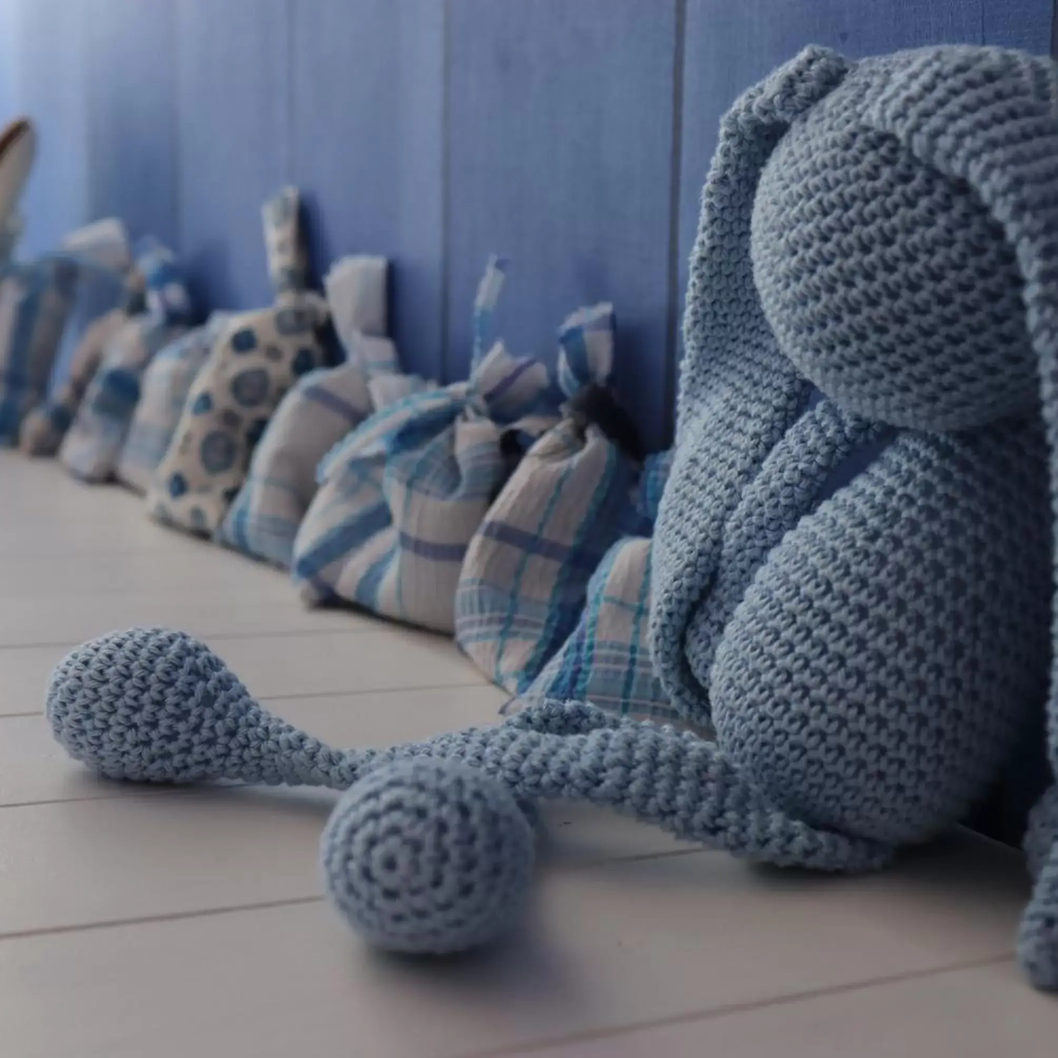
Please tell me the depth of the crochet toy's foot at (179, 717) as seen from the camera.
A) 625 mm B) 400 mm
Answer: A)
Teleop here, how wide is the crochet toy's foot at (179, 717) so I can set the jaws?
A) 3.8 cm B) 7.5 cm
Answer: A)
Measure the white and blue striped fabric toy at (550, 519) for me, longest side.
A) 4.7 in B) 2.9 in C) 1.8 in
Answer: A)
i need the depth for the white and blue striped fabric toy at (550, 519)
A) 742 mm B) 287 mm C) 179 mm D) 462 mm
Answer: A)
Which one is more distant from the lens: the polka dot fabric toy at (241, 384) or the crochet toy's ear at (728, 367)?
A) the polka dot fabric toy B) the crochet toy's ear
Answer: A)
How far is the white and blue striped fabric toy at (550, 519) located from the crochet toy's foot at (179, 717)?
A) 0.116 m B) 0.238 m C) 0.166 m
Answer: C)
